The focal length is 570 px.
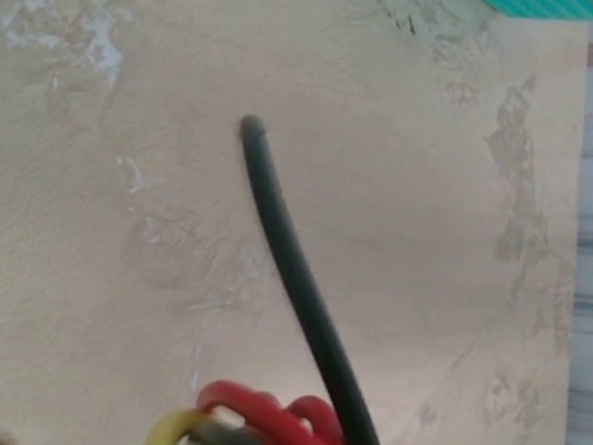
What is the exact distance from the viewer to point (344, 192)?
1.025 ft

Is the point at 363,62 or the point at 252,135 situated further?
the point at 363,62

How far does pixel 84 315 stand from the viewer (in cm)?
19.9

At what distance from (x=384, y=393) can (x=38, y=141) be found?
24.6cm

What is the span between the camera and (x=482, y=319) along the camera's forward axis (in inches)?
17.67

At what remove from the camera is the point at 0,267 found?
17.8cm

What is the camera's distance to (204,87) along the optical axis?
0.240 metres

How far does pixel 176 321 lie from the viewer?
0.750 ft

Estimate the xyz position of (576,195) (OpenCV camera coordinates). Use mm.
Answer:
(300, -28, 619)

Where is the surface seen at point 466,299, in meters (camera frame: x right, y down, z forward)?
(0.127, 0.058, 0.426)

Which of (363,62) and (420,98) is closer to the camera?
(363,62)

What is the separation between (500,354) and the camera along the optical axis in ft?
1.561

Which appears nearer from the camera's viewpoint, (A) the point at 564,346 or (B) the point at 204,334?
(B) the point at 204,334

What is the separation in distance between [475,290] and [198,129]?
28.1cm

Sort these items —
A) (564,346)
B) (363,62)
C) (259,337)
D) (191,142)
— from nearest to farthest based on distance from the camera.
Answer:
1. (191,142)
2. (259,337)
3. (363,62)
4. (564,346)

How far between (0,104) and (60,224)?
0.137 ft

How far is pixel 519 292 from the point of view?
504 mm

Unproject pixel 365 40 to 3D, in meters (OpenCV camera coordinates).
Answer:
(0.038, -0.100, 0.325)

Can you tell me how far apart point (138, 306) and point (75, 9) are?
107 mm

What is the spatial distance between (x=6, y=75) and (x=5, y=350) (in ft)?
0.286

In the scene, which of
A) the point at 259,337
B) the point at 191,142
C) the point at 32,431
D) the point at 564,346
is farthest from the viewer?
the point at 564,346

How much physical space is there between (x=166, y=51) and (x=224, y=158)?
0.160 feet

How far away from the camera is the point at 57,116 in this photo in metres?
0.193
